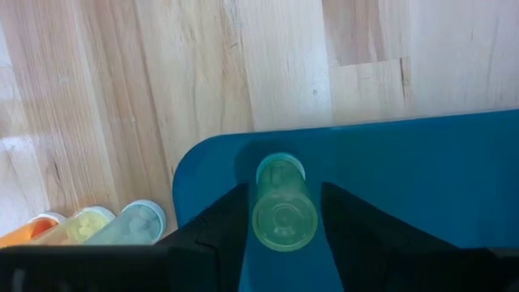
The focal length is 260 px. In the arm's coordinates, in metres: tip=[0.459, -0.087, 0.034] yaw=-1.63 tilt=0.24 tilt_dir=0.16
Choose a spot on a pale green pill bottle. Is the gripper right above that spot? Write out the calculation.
Pale green pill bottle: at (284, 212)
Spot straight below the gripper: (286, 192)
Error right in the picture: about -0.002 m
Error up in the picture: about 0.000 m
Picture right, in the arm's axes = (cos(yaw), sin(yaw)) = (cos(-1.63), sin(-1.63)) = (-0.059, -0.998)
Picture up, in the arm's axes = (-sin(yaw), cos(yaw)) = (0.998, -0.059)
Move = error right * picture right + error up * picture up = -0.002 * (-0.059, -0.998) + 0.000 * (0.998, -0.059) = (0.000, 0.002) m
Target = tip + move = (0.459, -0.087) + (0.000, 0.002) = (0.459, -0.085) m
Length of the move = sqrt(0.000^2 + 0.002^2) = 0.002 m
Lined up (within 0.02 m)? 0.002 < 0.02, so yes
